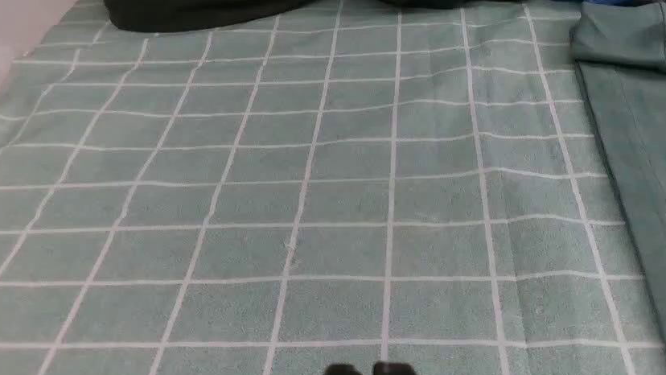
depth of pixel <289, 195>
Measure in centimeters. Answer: approximately 38.4 cm
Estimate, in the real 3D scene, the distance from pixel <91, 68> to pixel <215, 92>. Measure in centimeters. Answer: approximately 10.7 cm
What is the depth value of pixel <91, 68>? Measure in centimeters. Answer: approximately 53.0 cm
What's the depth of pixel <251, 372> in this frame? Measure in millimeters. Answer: approximately 288 mm
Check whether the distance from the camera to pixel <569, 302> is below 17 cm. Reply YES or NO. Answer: NO
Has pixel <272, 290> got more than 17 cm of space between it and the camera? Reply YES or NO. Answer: YES
